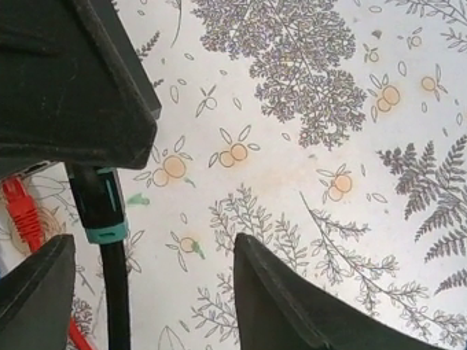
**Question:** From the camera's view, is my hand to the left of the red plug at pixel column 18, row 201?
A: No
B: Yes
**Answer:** A

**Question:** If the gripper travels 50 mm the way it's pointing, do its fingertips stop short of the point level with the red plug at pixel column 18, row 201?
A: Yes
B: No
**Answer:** A

